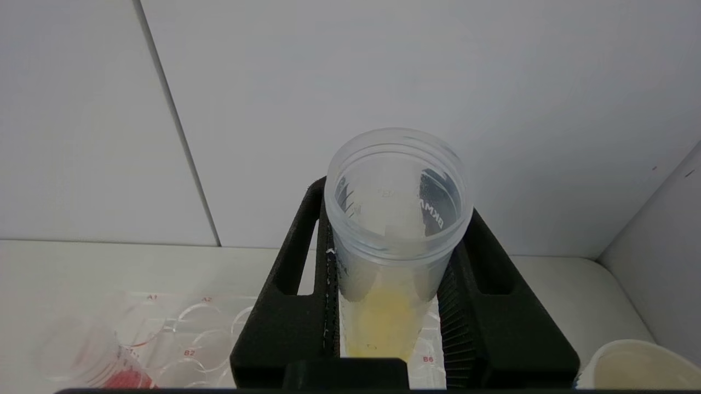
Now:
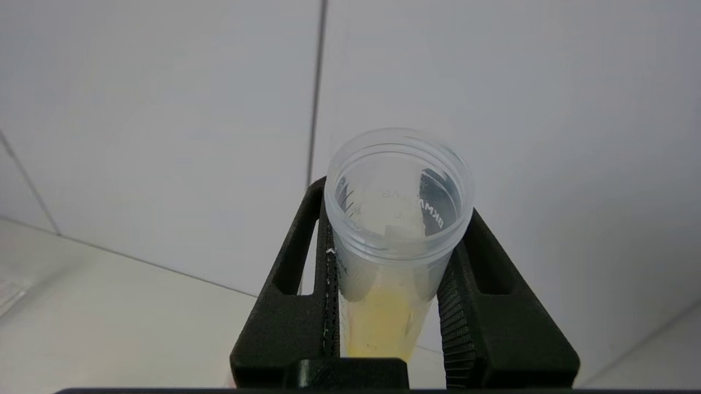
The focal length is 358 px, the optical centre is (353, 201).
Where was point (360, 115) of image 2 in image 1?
out of view
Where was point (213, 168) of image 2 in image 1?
out of view
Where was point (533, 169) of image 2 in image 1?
out of view
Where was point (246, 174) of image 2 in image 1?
out of view
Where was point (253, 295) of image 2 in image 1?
[142, 243]
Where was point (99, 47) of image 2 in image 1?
out of view
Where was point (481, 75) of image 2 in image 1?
out of view
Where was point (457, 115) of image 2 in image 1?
out of view
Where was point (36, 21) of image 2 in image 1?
out of view
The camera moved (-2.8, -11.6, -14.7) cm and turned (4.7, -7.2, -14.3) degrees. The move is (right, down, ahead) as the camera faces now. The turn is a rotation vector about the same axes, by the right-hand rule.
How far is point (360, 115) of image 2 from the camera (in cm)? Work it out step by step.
Match in image 1: out of view, so can't triangulate
Depth ≈ 30.3 cm
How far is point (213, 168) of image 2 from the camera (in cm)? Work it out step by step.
Match in image 1: out of view, so can't triangulate
Depth ≈ 38.8 cm
